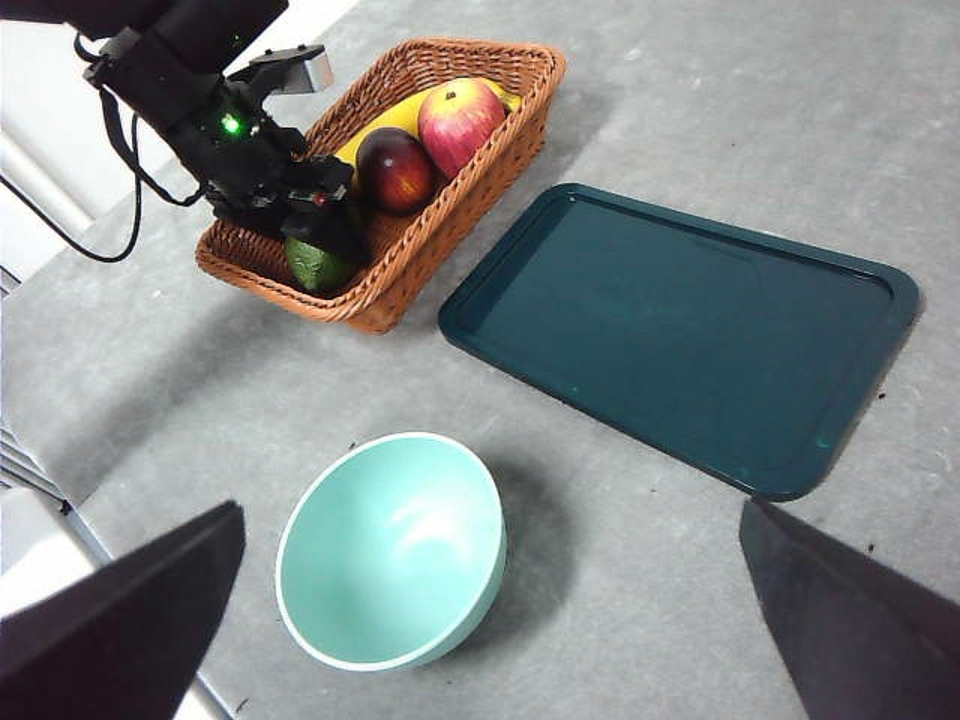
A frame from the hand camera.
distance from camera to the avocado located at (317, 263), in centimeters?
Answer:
49.2 cm
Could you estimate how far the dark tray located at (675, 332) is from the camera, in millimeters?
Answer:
418 mm
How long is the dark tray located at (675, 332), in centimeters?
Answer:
27.2 cm
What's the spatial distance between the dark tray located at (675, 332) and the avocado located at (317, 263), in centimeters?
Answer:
25.7 cm
